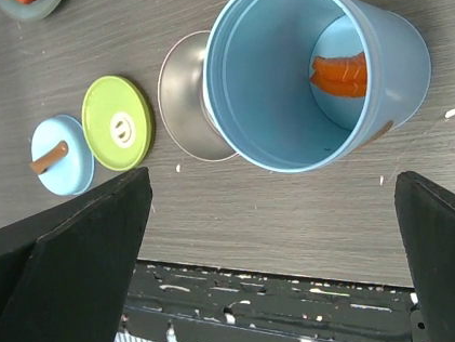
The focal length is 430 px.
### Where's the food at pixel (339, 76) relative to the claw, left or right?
right

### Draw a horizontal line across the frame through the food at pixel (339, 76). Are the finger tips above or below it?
below

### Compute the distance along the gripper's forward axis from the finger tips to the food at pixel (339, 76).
6.8 in

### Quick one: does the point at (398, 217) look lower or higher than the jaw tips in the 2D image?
lower

